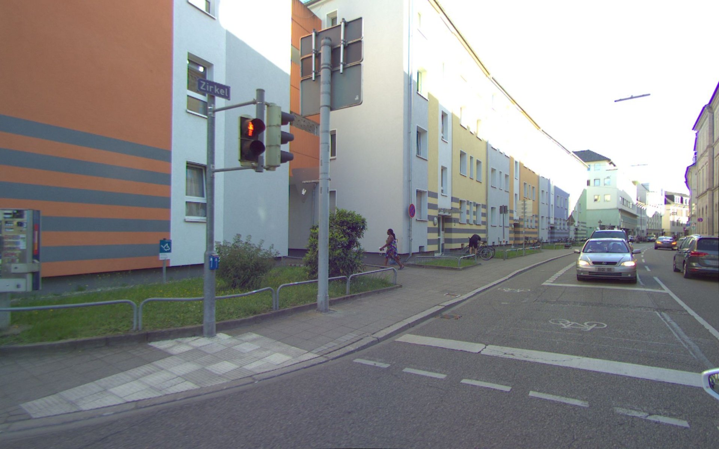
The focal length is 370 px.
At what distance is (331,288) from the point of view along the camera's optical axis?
8.45 m

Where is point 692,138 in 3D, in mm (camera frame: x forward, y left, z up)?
(44374, -39792, 10270)

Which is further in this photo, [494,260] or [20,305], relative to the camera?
[494,260]

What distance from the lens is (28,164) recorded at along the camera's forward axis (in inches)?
270

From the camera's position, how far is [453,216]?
20765 millimetres

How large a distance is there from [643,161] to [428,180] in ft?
116

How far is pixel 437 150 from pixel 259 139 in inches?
601

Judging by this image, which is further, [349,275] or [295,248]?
[295,248]

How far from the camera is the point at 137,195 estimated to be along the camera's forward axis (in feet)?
28.3

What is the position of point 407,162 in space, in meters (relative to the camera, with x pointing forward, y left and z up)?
(15.95, -1.96, 2.69)

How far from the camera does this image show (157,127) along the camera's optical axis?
29.7 feet

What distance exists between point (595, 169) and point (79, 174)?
8298 centimetres

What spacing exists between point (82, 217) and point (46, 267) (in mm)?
1110

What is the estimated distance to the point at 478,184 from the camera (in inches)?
978

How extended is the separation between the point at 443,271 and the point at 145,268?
9.40 m

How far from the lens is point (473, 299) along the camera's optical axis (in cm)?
898

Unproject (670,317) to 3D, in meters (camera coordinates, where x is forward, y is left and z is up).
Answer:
(6.68, -5.59, -1.57)

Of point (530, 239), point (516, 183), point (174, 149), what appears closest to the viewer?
point (174, 149)

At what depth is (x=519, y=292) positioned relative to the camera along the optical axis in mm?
9918

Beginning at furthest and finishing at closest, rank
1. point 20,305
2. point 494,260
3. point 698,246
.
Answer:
point 494,260, point 698,246, point 20,305

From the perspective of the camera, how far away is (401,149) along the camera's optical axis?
1553cm

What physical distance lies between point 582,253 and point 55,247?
1453 centimetres
